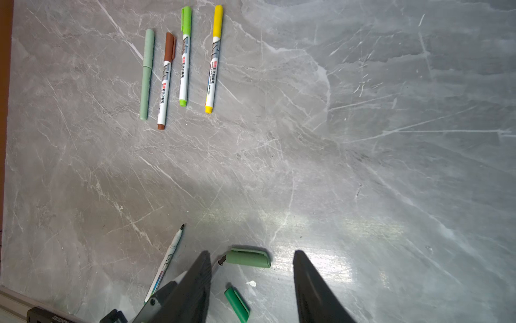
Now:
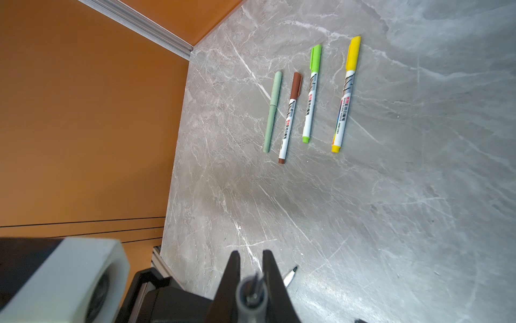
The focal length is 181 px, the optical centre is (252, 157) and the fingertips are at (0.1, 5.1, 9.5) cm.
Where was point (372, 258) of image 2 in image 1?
[239, 195]
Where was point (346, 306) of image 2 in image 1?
[224, 240]
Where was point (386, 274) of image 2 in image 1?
[248, 204]
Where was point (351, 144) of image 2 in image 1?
[221, 104]
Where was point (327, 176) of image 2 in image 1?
[204, 136]
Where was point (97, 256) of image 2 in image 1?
out of view
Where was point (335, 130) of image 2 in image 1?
[207, 92]
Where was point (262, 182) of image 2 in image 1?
[142, 152]
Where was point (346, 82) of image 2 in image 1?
[213, 47]
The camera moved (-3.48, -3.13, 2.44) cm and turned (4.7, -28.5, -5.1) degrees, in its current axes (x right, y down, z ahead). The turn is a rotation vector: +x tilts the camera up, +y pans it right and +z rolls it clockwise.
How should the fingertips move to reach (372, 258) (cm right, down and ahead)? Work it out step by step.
Match in image 1: (239, 195)
Lens distortion: small
With the camera's turn undone = (239, 195) rotated by (-4.7, 28.5, 5.1) degrees = (330, 218)
Shift in x = 330 - 372 = -42 px
Pixels from centre = 330 - 252 = 78 px
Depth = (focal length · move right - pixels from centre · move ahead) / shift = (181 · (-3.48) - 78 · 2.44) / (-42) = (-629.88 - 190.32) / (-42) = -820.2 / (-42) = 19.5 cm
Right of the camera ≈ 13.0 cm
Down from the camera ≈ 10.2 cm
Offset = (right, down, depth) - fingertips = (13.0, 10.2, 19.5) - (0.1, 5.1, 9.5) = (12.9, 5.1, 10.0) cm
Is that point where the fingertips would close? no
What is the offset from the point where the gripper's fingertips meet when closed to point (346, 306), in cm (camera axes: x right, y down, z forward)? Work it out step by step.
Match in image 1: (224, 240)
Lens distortion: small
With the camera's turn undone = (224, 240) rotated by (-4.7, 28.5, 5.1) degrees = (309, 264)
Shift in y = 264 - 306 = -42 px
Pixels from centre = 264 - 157 = 107 px
Depth = (focal length · move down - pixels from centre · move ahead) / shift = (181 · (-3.13) - 107 · 2.44) / (-42) = (-566.53 - 261.08) / (-42) = -827.61 / (-42) = 19.7 cm
Right of the camera ≈ 10.3 cm
Down from the camera ≈ 15.2 cm
Offset = (right, down, depth) - fingertips = (10.3, 15.2, 19.7) - (0.1, 5.1, 9.5) = (10.2, 10.1, 10.2) cm
Is that point where the fingertips would close? no
